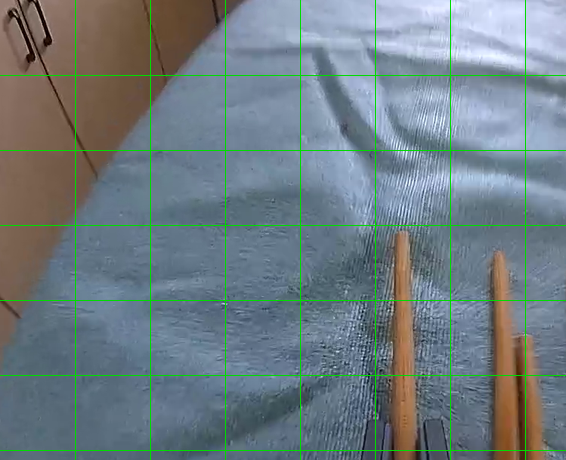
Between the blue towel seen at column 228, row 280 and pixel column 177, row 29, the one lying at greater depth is pixel column 177, row 29.
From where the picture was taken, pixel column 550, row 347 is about thirteen centimetres away.
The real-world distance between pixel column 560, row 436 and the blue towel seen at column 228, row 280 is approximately thirteen centimetres.
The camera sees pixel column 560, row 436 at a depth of eleven centimetres.
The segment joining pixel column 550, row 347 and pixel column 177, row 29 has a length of one hundred forty-three centimetres.
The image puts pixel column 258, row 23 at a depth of thirty-one centimetres.
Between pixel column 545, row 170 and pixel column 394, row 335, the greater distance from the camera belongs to pixel column 545, row 170.
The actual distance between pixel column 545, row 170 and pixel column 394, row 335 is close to eleven centimetres.
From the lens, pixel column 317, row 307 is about sixteen centimetres away.
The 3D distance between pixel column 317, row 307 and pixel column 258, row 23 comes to twenty-three centimetres.
